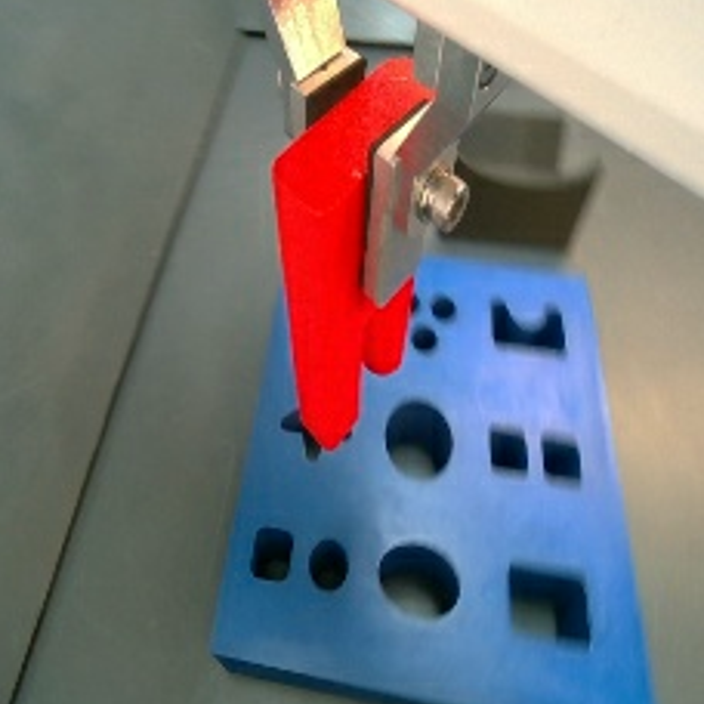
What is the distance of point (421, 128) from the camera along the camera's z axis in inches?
4.32

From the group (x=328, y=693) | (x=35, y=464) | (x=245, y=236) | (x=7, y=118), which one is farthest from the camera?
(x=245, y=236)

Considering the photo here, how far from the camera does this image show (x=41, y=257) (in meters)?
0.343

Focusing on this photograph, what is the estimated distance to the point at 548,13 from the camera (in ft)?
0.219

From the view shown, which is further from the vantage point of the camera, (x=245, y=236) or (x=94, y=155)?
(x=245, y=236)

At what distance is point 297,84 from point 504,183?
1.048ft

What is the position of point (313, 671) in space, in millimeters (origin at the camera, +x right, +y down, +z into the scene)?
(-21, 126, 255)

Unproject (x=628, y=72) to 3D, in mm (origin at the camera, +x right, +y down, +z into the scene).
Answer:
(35, -27, 62)

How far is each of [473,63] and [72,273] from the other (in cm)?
35.7

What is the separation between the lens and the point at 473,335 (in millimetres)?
349

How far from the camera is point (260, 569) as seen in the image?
306 millimetres

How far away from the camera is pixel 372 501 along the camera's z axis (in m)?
0.295

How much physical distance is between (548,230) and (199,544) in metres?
0.350

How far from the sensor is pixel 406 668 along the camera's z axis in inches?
10.13

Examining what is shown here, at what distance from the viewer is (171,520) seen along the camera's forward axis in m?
0.336

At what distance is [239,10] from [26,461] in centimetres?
49.8

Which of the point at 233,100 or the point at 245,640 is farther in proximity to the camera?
the point at 233,100

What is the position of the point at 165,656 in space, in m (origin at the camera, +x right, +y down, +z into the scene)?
(-0.118, 0.144, 0.300)

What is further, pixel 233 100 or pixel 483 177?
pixel 233 100

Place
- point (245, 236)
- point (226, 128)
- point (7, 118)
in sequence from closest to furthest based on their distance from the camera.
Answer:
point (7, 118) → point (245, 236) → point (226, 128)

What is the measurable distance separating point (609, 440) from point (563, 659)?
11.0cm

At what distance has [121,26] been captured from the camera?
442mm

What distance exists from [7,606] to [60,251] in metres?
0.189
